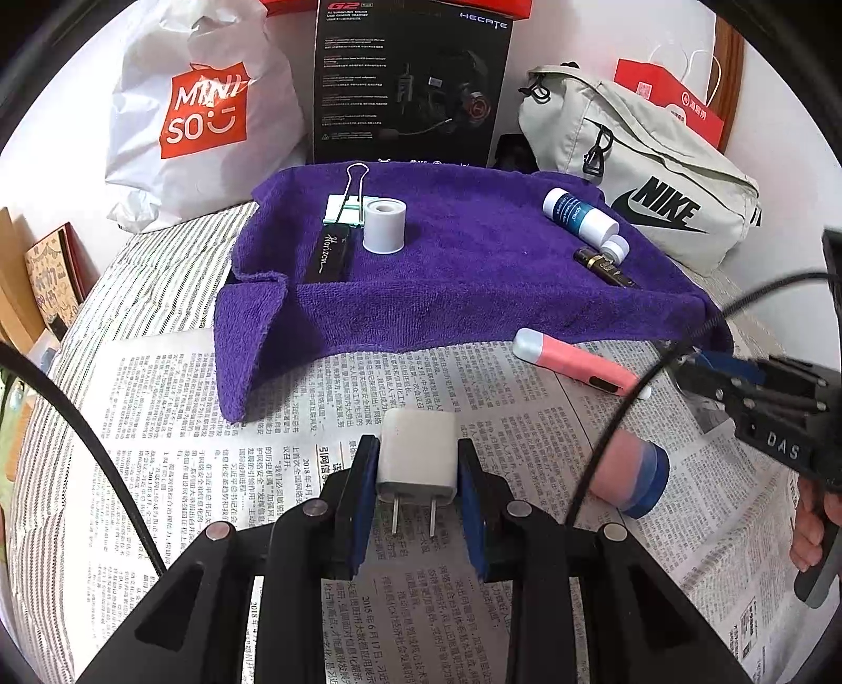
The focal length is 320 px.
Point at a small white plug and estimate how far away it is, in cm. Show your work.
Pixel: (416, 469)
Opposite edges: (378, 469), (456, 476)
Size in pixels = sqrt((456 - 378)**2 + (476 - 469)**2) = 78 px
True size ~ 2.6 cm
Depth = focal length * true size / size in pixels = 320 * 2.6 / 78 = 10.7 cm
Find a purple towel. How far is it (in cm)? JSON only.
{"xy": [483, 267], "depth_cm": 21.1}
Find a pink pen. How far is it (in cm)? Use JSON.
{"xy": [536, 348], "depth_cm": 15.6}
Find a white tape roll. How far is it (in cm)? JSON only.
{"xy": [384, 214], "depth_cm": 19.1}
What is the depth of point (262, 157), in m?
0.244
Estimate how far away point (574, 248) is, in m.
0.253
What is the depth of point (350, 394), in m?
0.143
